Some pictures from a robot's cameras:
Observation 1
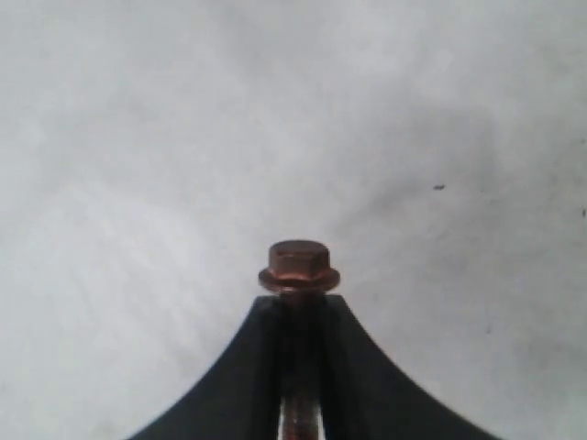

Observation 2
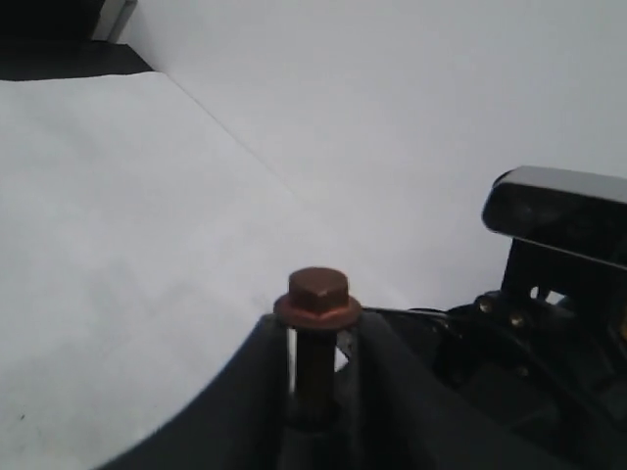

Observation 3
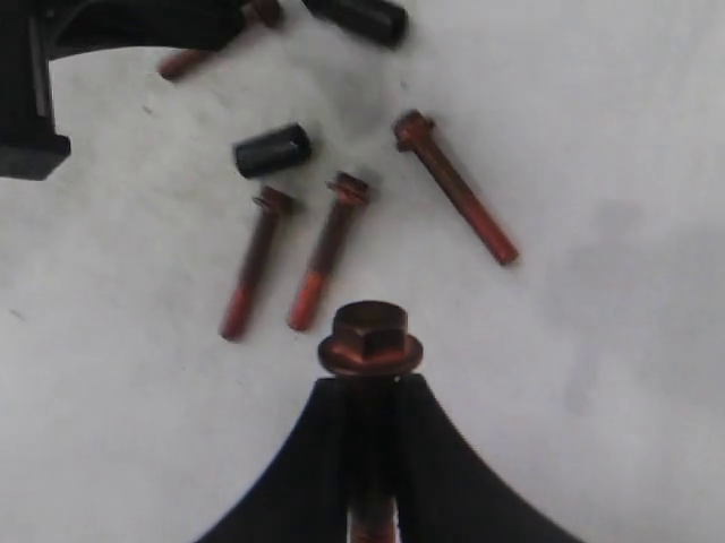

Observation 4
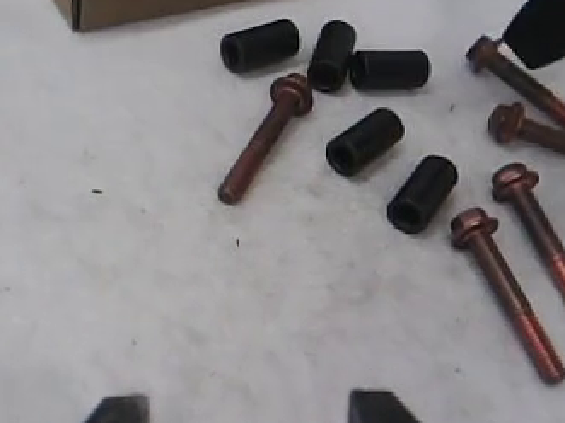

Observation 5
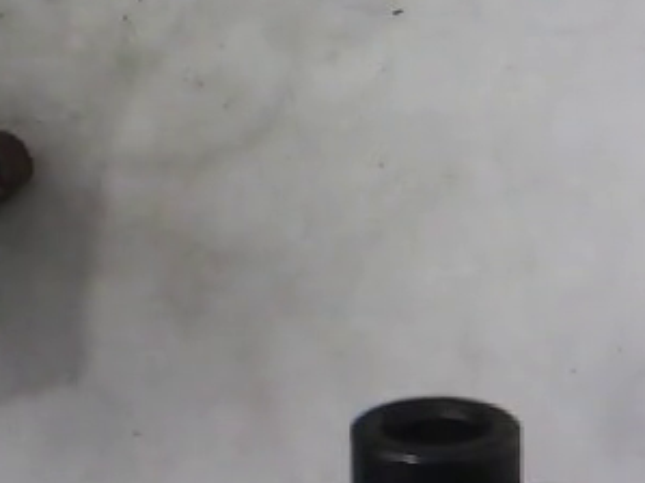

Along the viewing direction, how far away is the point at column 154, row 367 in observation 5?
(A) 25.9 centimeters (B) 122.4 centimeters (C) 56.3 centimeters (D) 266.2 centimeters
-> A
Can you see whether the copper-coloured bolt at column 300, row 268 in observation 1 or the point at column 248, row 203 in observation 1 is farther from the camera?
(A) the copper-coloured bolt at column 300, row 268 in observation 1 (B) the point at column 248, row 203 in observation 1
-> B
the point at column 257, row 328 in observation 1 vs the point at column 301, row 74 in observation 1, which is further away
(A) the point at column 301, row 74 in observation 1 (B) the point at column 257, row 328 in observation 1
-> A
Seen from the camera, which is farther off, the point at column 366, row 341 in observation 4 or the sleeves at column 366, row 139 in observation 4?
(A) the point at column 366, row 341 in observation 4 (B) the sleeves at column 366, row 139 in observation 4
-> B
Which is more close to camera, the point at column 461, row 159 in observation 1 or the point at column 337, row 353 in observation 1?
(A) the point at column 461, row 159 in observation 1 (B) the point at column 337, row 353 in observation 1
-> B
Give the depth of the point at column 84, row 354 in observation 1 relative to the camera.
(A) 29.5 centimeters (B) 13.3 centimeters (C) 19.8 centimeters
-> C
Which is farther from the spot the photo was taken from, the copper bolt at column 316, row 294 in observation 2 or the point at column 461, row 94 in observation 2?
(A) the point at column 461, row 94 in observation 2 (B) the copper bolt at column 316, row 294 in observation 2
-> A
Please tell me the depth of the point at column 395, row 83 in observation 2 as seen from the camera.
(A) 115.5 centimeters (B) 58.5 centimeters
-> B
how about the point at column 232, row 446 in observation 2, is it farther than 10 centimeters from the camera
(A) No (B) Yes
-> A
